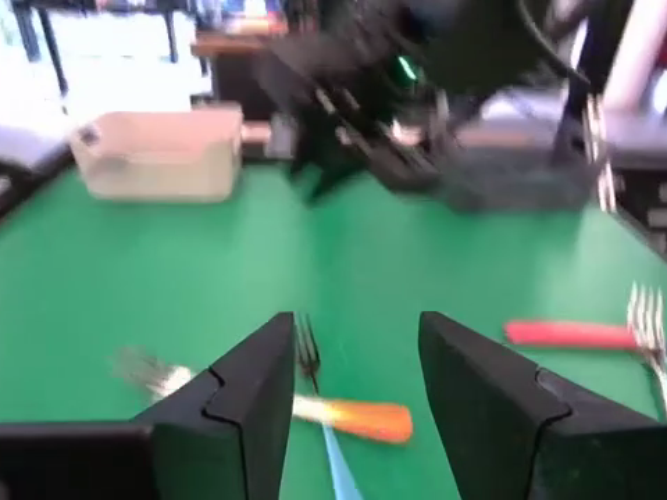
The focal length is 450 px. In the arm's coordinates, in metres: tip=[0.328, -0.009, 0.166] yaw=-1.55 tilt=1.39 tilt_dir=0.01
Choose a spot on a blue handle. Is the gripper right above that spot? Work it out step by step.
Blue handle: at (341, 477)
Going straight down, the gripper lands: below the picture
Offset right in the picture ≈ 0.009 m
Offset up in the picture ≈ 0.073 m
Picture right, in the arm's axes = (cos(yaw), sin(yaw)) = (cos(-1.55), sin(-1.55)) = (0.021, -1.000)
Picture up, in the arm's axes = (-sin(yaw), cos(yaw)) = (1.000, 0.021)
Move = offset right × picture right + offset up × picture up = 0.009 × (0.021, -1.000) + 0.073 × (1.000, 0.021) = (0.073, -0.007) m
New position = tip + move = (0.328, -0.009) + (0.073, -0.007) = (0.401, -0.016) m
Distance to move = √(0.073² + (-0.007)²) = 0.073 m
Lined up (within 0.02 m)? 0.073 ≥ 0.02, so no
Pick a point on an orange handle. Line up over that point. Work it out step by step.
Orange handle: at (353, 415)
Going straight down, the gripper lands: below the picture
Offset right in the picture ≈ 0.017 m
Offset up in the picture ≈ 0.111 m
Picture right, in the arm's axes = (cos(yaw), sin(yaw)) = (cos(-1.55), sin(-1.55)) = (0.021, -1.000)
Picture up, in the arm's axes = (-sin(yaw), cos(yaw)) = (1.000, 0.021)
Move = offset right × picture right + offset up × picture up = 0.017 × (0.021, -1.000) + 0.111 × (1.000, 0.021) = (0.111, -0.015) m
New position = tip + move = (0.328, -0.009) + (0.111, -0.015) = (0.439, -0.024) m
Distance to move = √(0.111² + (-0.015)²) = 0.112 m
Lined up to begin with (within 0.02 m)? 0.112 ≥ 0.02, so no
